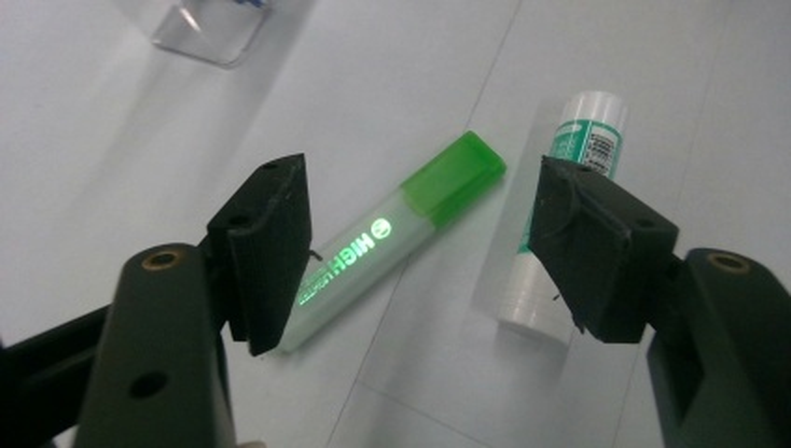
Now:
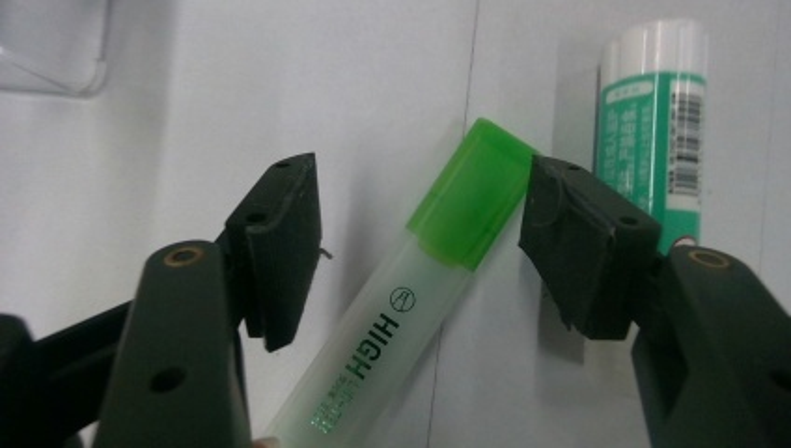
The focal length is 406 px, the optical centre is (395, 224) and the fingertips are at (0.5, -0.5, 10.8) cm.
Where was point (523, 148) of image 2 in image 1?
[491, 154]
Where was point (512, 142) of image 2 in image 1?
[486, 149]
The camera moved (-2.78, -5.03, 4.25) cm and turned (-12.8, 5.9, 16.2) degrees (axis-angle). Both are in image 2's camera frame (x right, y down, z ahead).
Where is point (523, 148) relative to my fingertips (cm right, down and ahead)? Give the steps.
Same point in image 1: (491, 154)
Lens distortion: small
Without the rotation = (491, 154) rotated by (12.8, -5.9, -16.2) degrees = (416, 38)
Parallax in y = 38 - 148 = -110 px
Pixels from centre = 38 - 224 = -186 px
Depth = (focal length * move down - pixels from centre * move ahead) / parallax = (406 * (-5.03) - (-186) * 4.25) / (-110) = (-2042.18 - (-790.5)) / (-110) = -1251.68 / (-110) = 11.4 cm
Right of the camera = (x - centre x) * depth / focal length = (523 - 395) * 11.4 / 406 = 3.6 cm
Down from the camera = (y - centre y) * depth / focal length = (148 - 224) * 11.4 / 406 = -2.1 cm
Offset = (right, down, depth) - fingertips = (3.6, -2.1, 11.4) - (0.5, -0.5, 10.8) = (3.1, -1.6, 0.6) cm
Would the fingertips close on that exact spot? maybe
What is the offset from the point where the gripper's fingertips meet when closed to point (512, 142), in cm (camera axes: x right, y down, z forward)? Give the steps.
Same point in image 1: (486, 149)
Lens distortion: small
Without the rotation = (486, 149) rotated by (12.8, -5.9, -16.2) degrees = (409, 34)
Parallax in y = 34 - 142 = -108 px
Pixels from centre = 34 - 224 = -190 px
Depth = (focal length * move down - pixels from centre * move ahead) / parallax = (406 * (-5.03) - (-190) * 4.25) / (-108) = (-2042.18 - (-807.5)) / (-108) = -1234.68 / (-108) = 11.4 cm
Right of the camera = (x - centre x) * depth / focal length = (512 - 395) * 11.4 / 406 = 3.3 cm
Down from the camera = (y - centre y) * depth / focal length = (142 - 224) * 11.4 / 406 = -2.3 cm
Offset = (right, down, depth) - fingertips = (3.3, -2.3, 11.4) - (0.5, -0.5, 10.8) = (2.8, -1.8, 0.6) cm
Would the fingertips close on that exact spot? maybe
